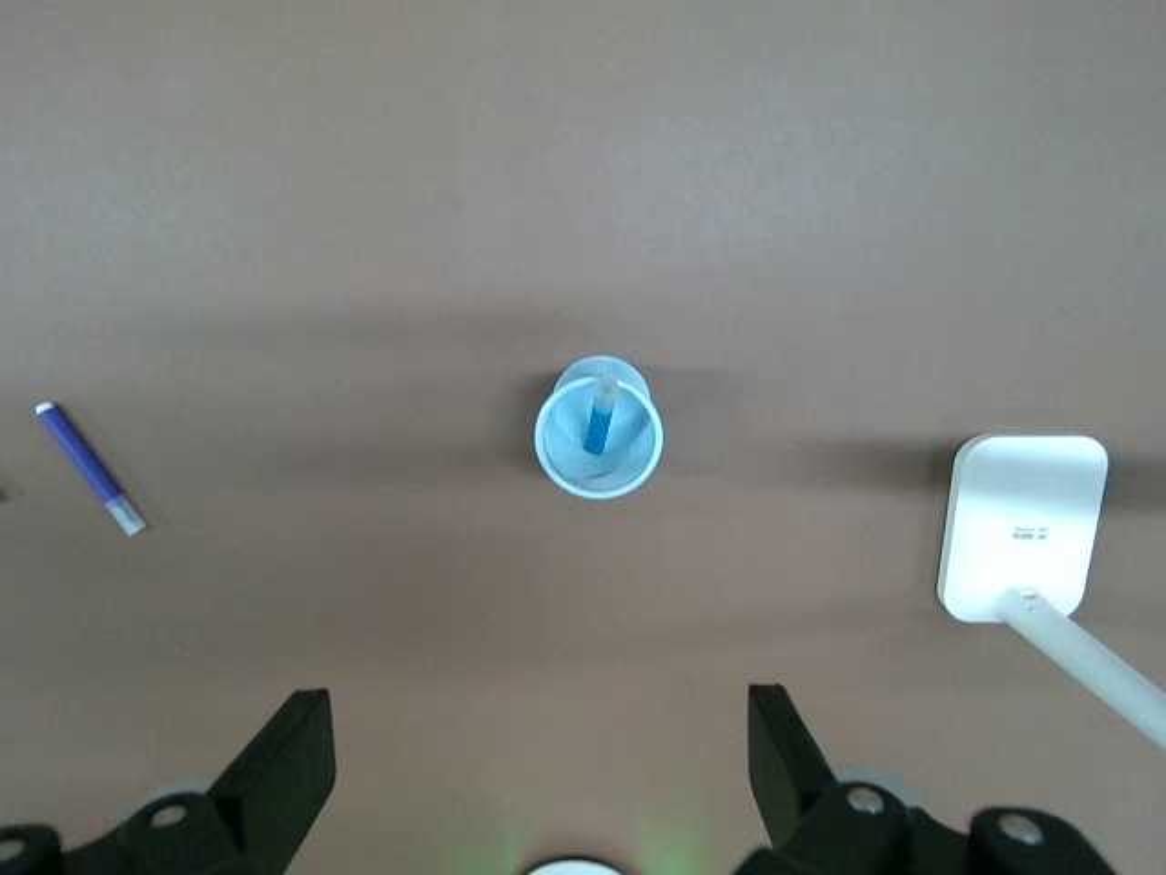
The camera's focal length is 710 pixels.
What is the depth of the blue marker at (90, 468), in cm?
59.0
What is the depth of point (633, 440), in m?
0.579
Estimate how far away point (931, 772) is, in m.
0.674
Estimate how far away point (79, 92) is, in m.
0.535
